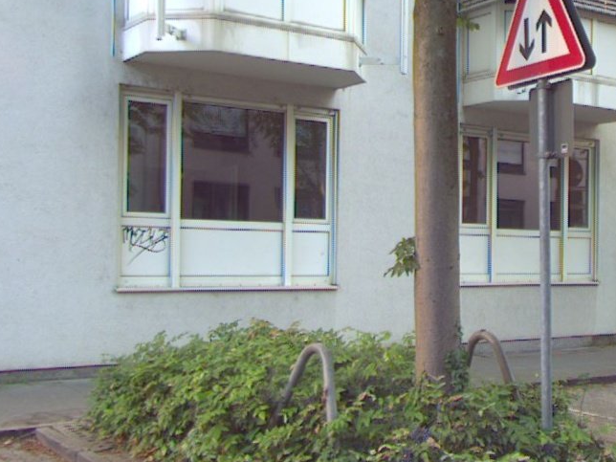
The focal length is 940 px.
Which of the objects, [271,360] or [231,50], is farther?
[231,50]

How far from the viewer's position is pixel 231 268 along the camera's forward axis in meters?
11.2

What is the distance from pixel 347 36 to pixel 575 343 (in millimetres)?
5609

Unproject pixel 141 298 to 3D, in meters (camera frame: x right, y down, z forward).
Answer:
(-1.79, 0.71, 10.51)

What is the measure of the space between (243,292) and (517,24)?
643cm

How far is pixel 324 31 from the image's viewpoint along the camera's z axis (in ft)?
33.8

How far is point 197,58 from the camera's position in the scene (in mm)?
10541

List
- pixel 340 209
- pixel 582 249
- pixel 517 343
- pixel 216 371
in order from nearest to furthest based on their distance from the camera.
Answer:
pixel 216 371 < pixel 340 209 < pixel 517 343 < pixel 582 249

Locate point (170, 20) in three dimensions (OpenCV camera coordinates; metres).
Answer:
(-1.36, -2.03, 9.70)

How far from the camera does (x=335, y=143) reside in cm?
1178

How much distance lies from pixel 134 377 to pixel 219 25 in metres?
4.14

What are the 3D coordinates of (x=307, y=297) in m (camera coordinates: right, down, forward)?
(0.01, 0.78, 11.57)

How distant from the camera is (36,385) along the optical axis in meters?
9.33

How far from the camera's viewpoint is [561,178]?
1386 centimetres

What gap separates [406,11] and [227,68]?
5804 mm

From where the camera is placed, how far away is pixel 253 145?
14599mm

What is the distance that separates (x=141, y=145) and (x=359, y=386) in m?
9.75

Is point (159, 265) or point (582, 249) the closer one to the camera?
point (159, 265)

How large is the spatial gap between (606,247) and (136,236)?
746 centimetres

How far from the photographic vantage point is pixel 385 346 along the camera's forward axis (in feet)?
20.0

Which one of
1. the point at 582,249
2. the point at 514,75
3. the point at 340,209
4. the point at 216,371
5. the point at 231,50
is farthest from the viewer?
the point at 582,249

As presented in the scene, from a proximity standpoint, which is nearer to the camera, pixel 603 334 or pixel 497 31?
pixel 497 31

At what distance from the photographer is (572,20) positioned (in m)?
5.04
